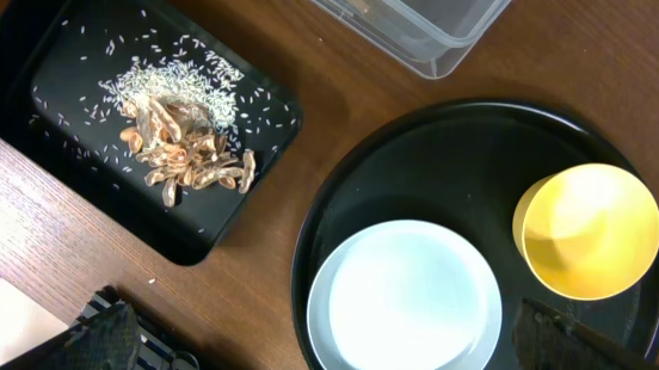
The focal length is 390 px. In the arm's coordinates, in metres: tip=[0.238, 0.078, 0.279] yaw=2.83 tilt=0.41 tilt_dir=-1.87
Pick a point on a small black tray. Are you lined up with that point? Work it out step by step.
Small black tray: at (443, 170)
Going straight down, the gripper lands at: (331, 205)
Error right in the picture ~ 0.110 m
Error up in the picture ~ 0.037 m
Picture right, in the arm's axes = (cos(yaw), sin(yaw)) = (cos(2.83), sin(2.83)) = (-0.952, 0.307)
Picture up, in the arm's axes = (-sin(yaw), cos(yaw)) = (-0.307, -0.952)
Move = error right * picture right + error up * picture up = 0.110 * (-0.952, 0.307) + 0.037 * (-0.307, -0.952) = (-0.116, -0.001) m
Target = tip + move = (0.238, 0.078) + (-0.116, -0.001) = (0.122, 0.077) m
Distance to move = sqrt((-0.116)**2 + (-0.001)**2) = 0.116 m
Lined up (within 0.02 m)? 0.116 >= 0.02, so no
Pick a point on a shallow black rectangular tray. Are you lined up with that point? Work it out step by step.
Shallow black rectangular tray: at (26, 80)
Going straight down, the gripper lands at: (331, 205)
Error right in the picture ~ -0.302 m
Error up in the picture ~ 0.121 m
Picture right, in the arm's axes = (cos(yaw), sin(yaw)) = (cos(2.83), sin(2.83)) = (-0.952, 0.307)
Picture up, in the arm's axes = (-sin(yaw), cos(yaw)) = (-0.307, -0.952)
Move = error right * picture right + error up * picture up = -0.302 * (-0.952, 0.307) + 0.121 * (-0.307, -0.952) = (0.250, -0.208) m
Target = tip + move = (0.238, 0.078) + (0.250, -0.208) = (0.488, -0.130) m
Distance to move = sqrt(0.250**2 + (-0.208)**2) = 0.325 m
Lined up (within 0.02 m)? 0.325 >= 0.02, so no
